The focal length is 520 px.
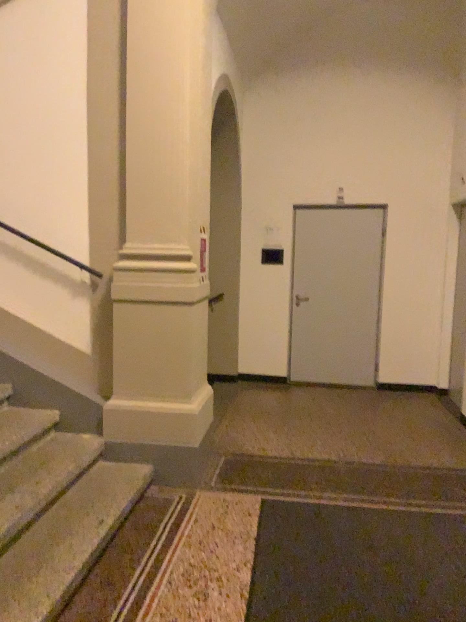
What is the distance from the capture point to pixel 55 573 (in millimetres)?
2213

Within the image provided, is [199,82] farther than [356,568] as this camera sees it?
Yes

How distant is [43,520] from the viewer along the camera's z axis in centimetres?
247

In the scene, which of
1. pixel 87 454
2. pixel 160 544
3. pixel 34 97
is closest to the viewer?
pixel 160 544

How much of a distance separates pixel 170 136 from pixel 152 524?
2237 millimetres

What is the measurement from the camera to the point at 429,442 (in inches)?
161

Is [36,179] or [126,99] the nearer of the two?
[126,99]

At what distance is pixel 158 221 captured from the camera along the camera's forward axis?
3.22 meters

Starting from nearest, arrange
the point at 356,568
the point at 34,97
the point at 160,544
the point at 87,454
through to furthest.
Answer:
the point at 356,568 < the point at 160,544 < the point at 87,454 < the point at 34,97

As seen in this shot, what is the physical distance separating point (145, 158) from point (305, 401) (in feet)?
9.16

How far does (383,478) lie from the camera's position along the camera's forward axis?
3.44 metres

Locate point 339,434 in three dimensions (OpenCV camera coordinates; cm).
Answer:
(87, 105, 416)

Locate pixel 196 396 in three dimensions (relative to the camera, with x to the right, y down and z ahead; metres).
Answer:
(-0.22, 0.58, 3.24)

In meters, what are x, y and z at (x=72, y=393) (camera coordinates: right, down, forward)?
(-1.03, 0.58, 3.35)

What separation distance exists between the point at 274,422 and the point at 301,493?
3.79 feet

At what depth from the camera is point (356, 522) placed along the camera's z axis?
2.88m

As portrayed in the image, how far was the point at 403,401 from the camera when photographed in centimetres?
494

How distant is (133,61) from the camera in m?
3.17

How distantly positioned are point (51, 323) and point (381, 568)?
2478 millimetres

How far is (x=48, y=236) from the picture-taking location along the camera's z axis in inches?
136

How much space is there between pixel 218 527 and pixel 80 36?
306cm

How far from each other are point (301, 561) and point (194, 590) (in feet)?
1.77
